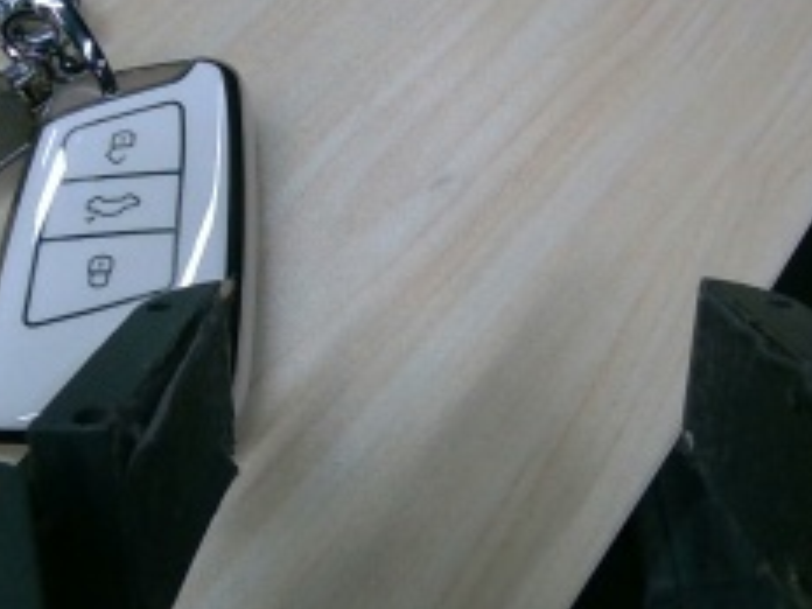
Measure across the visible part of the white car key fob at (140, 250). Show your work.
Actual span: about 3.7 cm
Endpoints: (4, 248), (242, 253)
Span in pixels = sqrt((242 - 4)^2 + (253 - 248)^2) = 238 px
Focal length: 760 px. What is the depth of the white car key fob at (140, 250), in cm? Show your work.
Depth = focal length * actual span / span in pixels = 760 * 3.7 / 238 = 11.8 cm
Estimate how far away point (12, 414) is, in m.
0.109
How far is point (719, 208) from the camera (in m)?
0.139
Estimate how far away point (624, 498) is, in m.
0.120
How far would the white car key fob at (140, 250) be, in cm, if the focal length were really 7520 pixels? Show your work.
Depth = focal length * actual span / span in pixels = 7520 * 3.7 / 238 = 116.9 cm
